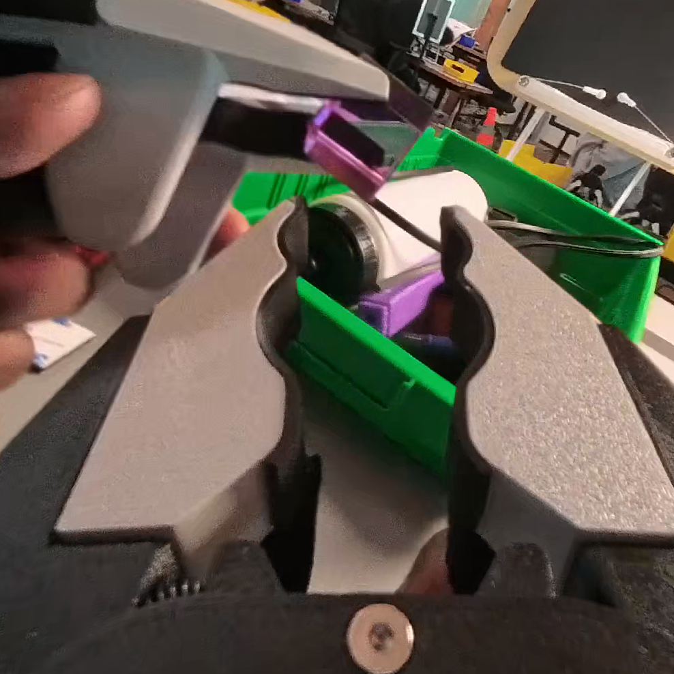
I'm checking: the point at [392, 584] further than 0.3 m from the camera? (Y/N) N.
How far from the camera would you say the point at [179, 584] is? Approximately 0.071 m.
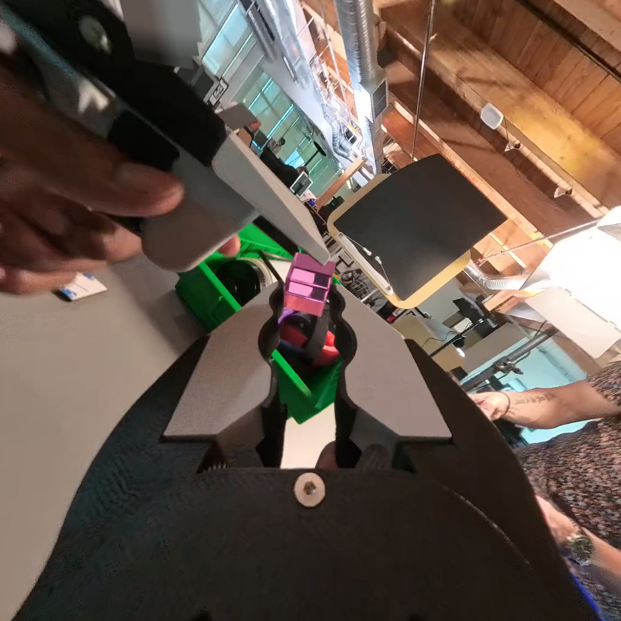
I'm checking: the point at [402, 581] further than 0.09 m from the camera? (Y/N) N.
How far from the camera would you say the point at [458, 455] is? Approximately 0.061 m.
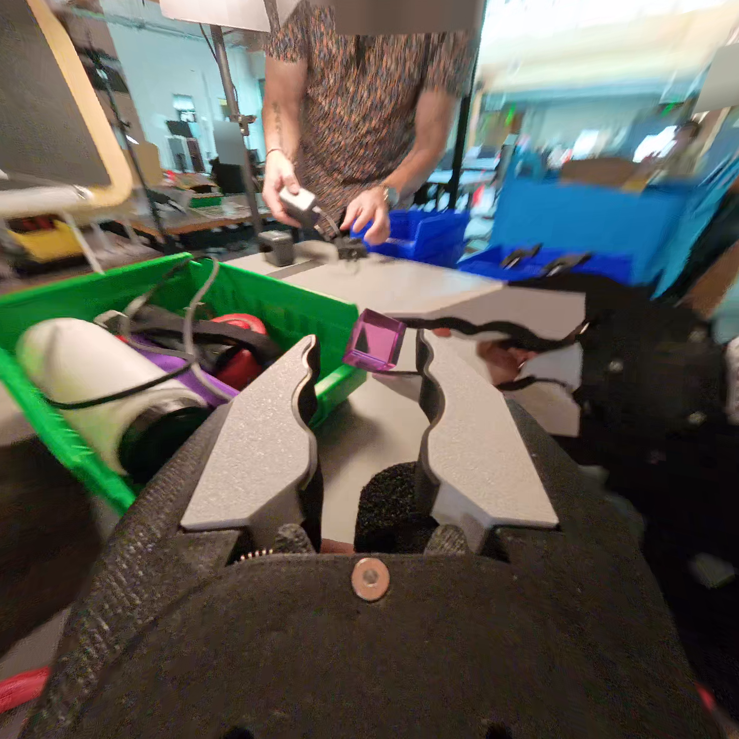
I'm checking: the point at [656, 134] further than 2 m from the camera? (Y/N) Y.
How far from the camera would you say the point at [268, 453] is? Approximately 0.077 m.
